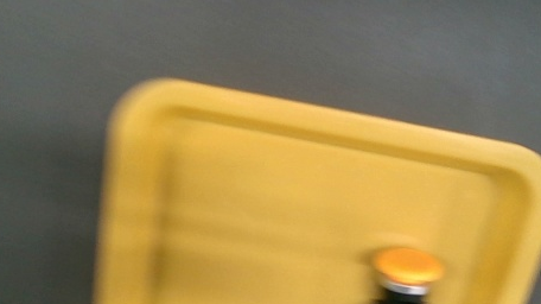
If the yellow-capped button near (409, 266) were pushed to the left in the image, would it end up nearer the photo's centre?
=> yes
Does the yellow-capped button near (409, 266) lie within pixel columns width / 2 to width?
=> yes
